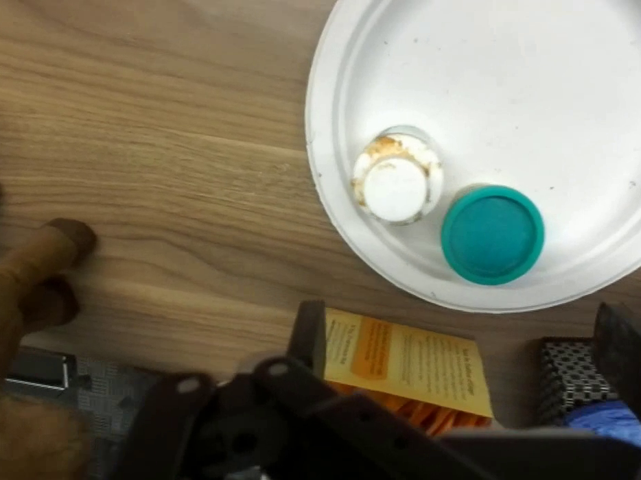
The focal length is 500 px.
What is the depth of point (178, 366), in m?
0.36
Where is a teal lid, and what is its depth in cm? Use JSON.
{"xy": [493, 234], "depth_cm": 25.7}
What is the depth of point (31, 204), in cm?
33.0
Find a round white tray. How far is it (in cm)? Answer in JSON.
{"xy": [542, 82], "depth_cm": 27.7}
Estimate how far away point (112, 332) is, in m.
0.35
